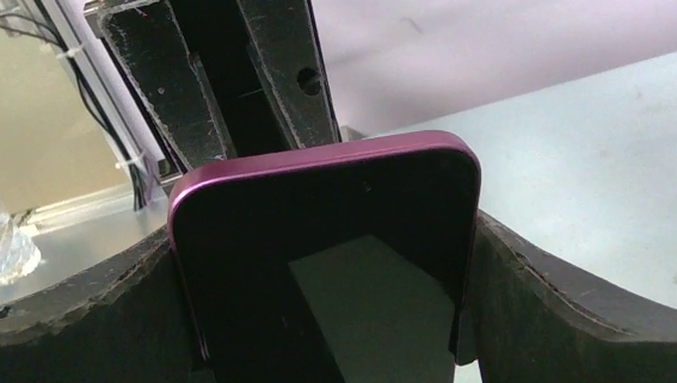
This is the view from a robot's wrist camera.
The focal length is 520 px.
The point at x=311, y=142 is how far from the camera? Reply in plain English.
17.0 cm from the camera.

The point at x=616, y=13 is how far from the camera? Reply in plain English.
The depth is 65.9 cm.

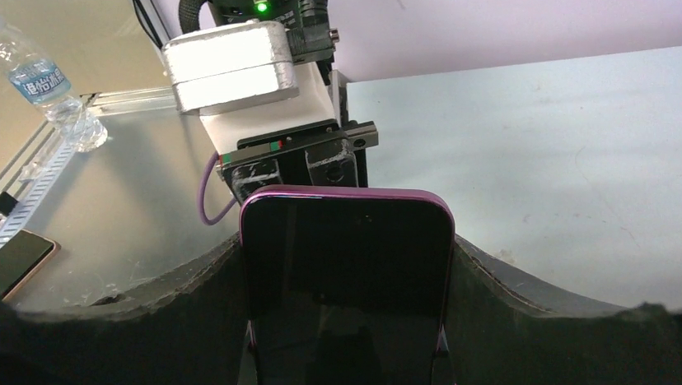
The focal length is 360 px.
The point at x=241, y=162 is how far from the camera? Reply in plain English.
17.3 cm from the camera.

The point at x=419, y=332 is how far from the camera? Reply in plain English.
The depth is 12.7 cm.

